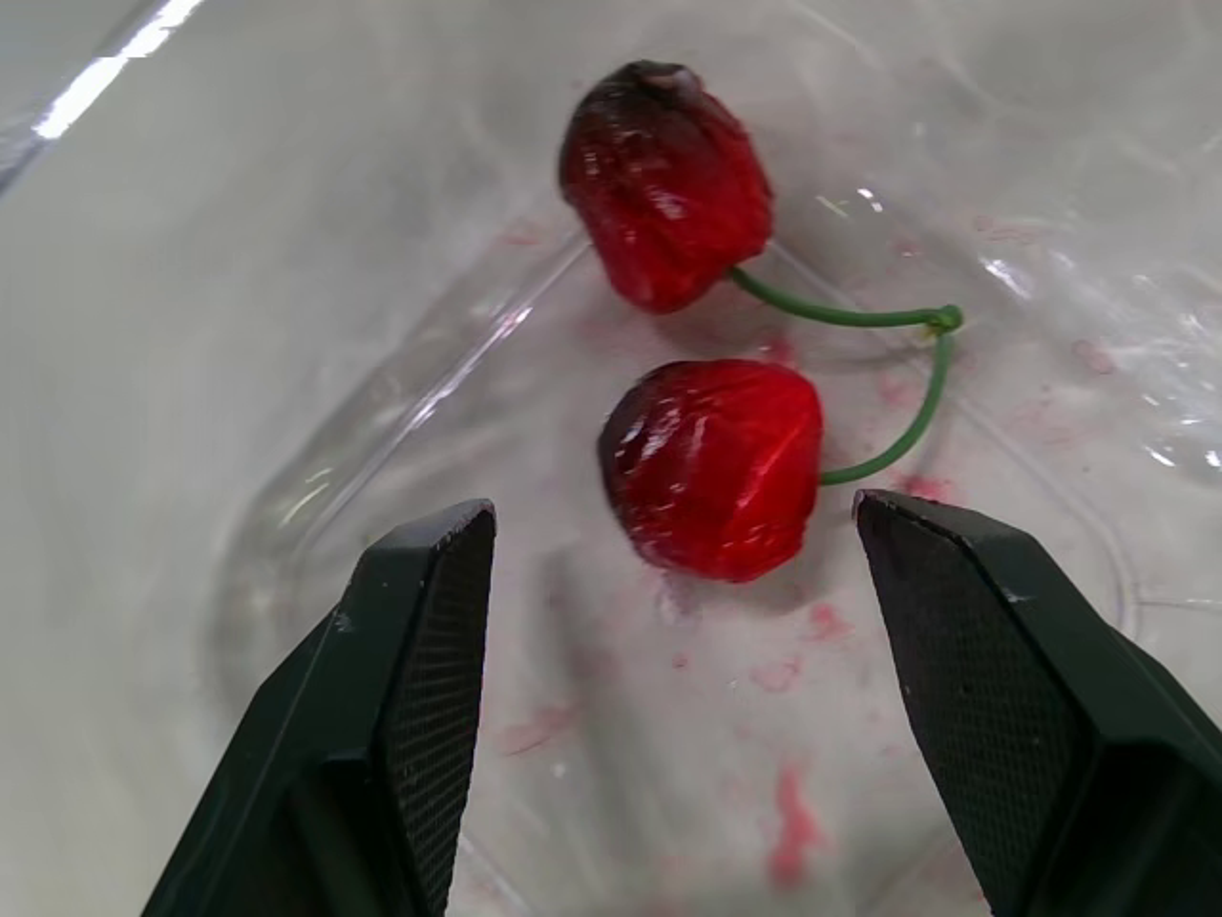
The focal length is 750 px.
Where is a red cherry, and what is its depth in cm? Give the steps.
Pixel: (711, 444)
Edges: (600, 457), (815, 478)
Size in the image = sqrt((815 - 600)^2 + (478 - 457)^2) = 216 px
Physical size ≈ 2.9 cm
Distance = focal length * physical size / size in the image = 750 * 2.9 / 216 = 10.1 cm
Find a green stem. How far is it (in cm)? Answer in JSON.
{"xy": [944, 348], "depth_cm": 11.3}
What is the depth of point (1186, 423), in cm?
10.6
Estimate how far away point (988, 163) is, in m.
0.11
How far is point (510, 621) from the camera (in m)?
0.12
